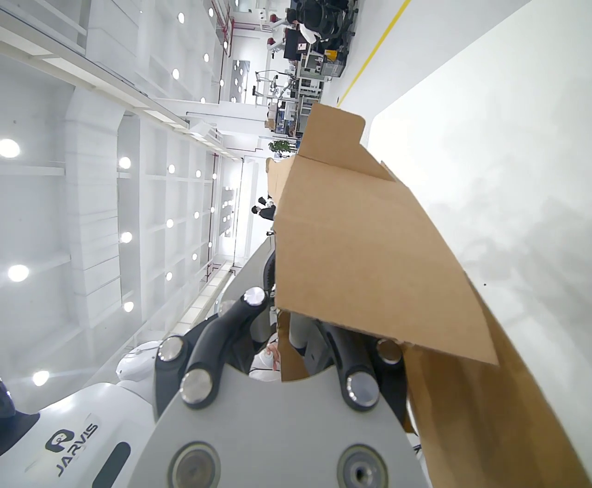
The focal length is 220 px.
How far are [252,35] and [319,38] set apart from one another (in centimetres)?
409.1

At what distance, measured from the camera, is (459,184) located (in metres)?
0.30

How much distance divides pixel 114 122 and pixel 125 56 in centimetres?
107.9

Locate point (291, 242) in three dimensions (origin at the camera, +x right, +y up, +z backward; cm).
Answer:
(-0.2, -0.5, -7.8)

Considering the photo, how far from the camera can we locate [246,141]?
5787 millimetres

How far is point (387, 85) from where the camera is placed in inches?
59.39

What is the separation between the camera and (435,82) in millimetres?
367

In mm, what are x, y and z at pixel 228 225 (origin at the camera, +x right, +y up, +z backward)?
(-2017, 125, -6630)

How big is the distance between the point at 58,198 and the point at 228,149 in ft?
12.30

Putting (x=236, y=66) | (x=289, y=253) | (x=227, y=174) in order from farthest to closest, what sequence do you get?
(x=227, y=174), (x=236, y=66), (x=289, y=253)

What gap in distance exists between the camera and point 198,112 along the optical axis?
435.3cm

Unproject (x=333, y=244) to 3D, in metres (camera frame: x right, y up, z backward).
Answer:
(0.014, -0.005, -0.082)

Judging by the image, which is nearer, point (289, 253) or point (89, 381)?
point (289, 253)

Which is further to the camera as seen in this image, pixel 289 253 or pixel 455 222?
pixel 455 222

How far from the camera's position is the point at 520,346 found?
0.20 metres

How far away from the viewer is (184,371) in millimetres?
63

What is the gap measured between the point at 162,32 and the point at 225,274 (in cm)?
571.6

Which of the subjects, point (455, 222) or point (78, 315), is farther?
point (78, 315)

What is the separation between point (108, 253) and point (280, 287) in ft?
16.18

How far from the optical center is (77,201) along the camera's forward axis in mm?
3157

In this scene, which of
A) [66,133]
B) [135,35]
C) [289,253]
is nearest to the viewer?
[289,253]

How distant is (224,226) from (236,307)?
689.6 cm

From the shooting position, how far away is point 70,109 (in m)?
3.03
